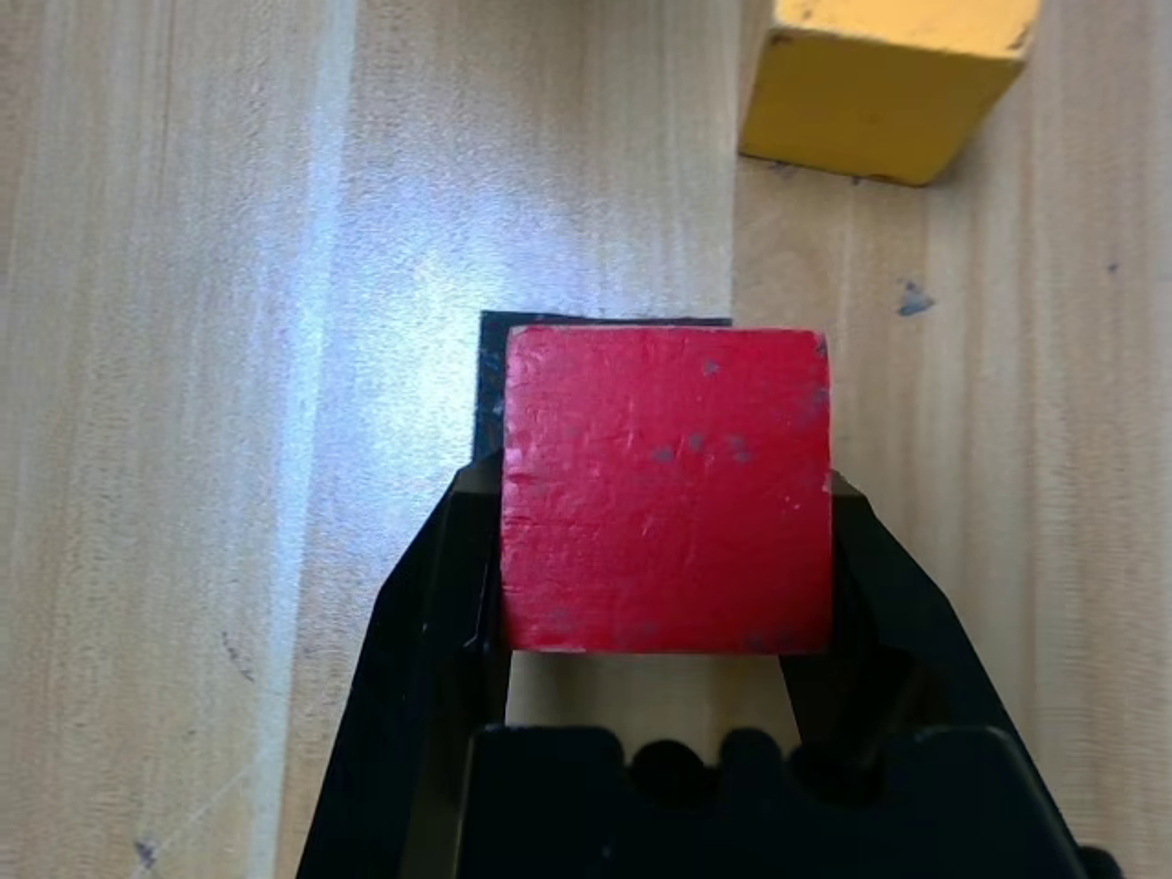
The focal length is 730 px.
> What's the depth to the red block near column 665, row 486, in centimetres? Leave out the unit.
8.9
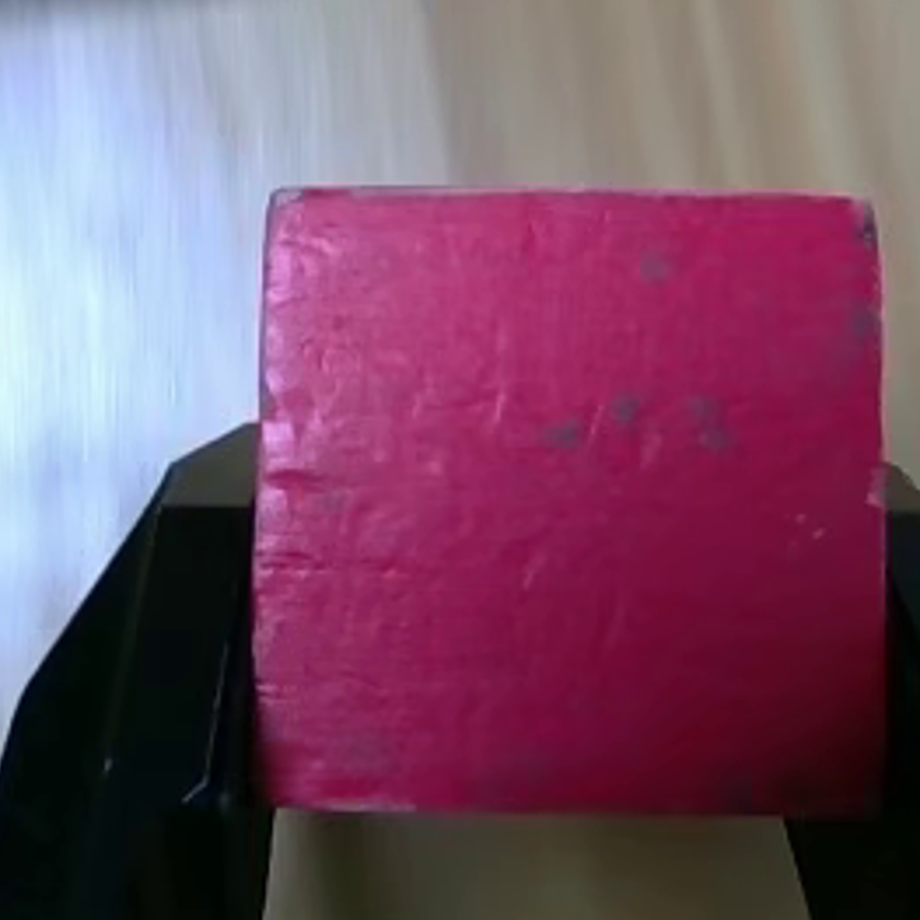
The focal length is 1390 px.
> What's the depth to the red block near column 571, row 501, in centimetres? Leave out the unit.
8.9
